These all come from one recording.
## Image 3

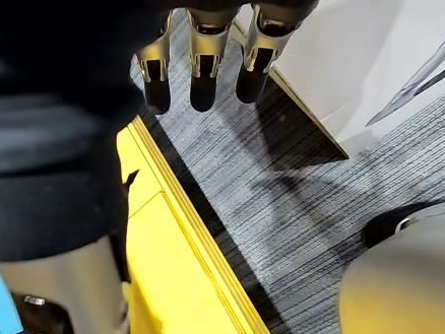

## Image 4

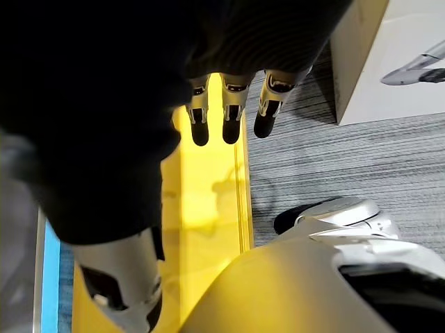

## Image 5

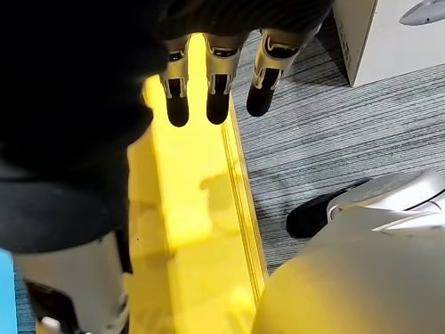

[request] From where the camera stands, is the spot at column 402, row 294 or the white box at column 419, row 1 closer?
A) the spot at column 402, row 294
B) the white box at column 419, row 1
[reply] A)
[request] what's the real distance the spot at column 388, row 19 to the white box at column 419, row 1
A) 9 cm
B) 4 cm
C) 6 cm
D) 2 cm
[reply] B)
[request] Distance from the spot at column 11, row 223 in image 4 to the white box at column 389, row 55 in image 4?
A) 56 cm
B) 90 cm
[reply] B)
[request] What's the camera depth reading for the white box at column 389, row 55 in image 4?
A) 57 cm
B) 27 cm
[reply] B)
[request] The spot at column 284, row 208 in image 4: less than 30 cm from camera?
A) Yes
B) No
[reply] B)
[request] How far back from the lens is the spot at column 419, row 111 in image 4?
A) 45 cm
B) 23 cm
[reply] A)
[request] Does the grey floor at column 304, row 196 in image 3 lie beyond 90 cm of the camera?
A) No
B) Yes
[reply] A)
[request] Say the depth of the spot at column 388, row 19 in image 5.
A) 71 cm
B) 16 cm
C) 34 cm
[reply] C)
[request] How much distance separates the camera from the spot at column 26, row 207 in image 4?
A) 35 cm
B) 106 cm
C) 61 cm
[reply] C)
